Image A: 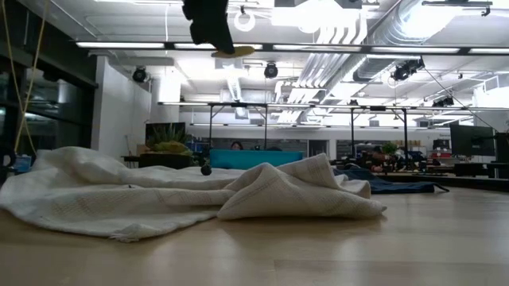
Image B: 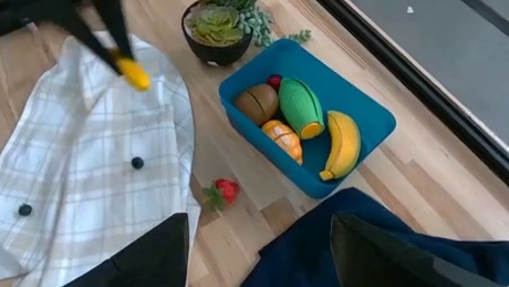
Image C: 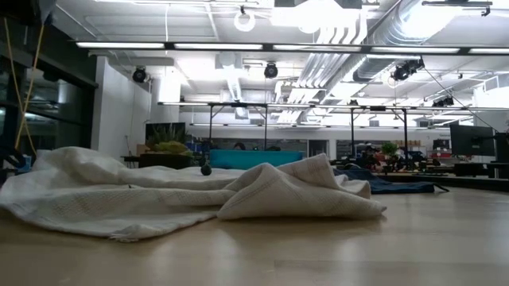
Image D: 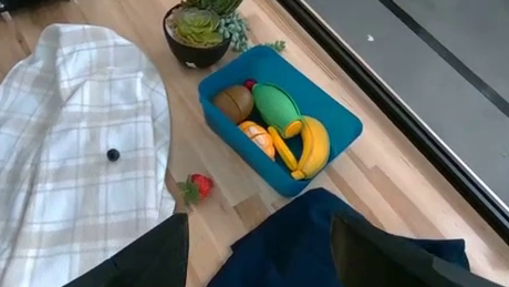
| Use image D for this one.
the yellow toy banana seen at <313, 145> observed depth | 0.471 m. |
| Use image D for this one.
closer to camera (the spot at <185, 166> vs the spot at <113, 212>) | The spot at <113, 212>. |
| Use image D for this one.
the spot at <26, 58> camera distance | 0.508 m. |
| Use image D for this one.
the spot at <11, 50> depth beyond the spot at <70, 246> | 0.153 m. |
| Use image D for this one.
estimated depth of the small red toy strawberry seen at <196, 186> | 0.422 m. |
